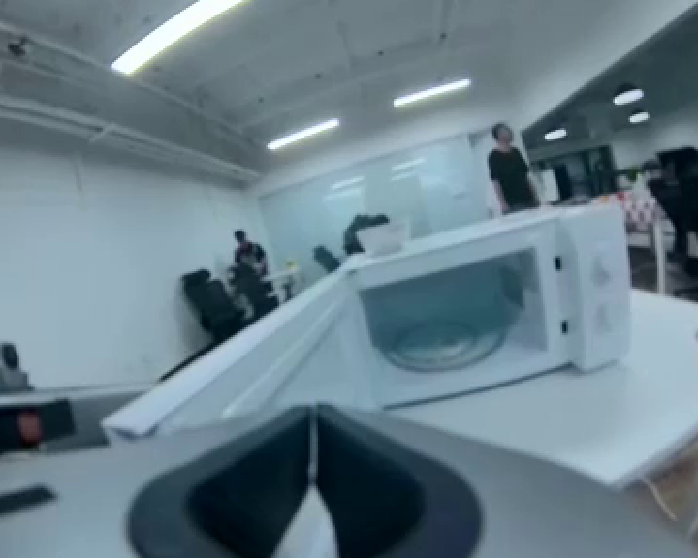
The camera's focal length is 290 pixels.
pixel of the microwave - (499, 303)
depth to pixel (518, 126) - 4.72 m
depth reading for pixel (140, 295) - 2.77 m
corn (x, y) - no corn in this image
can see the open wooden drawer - false
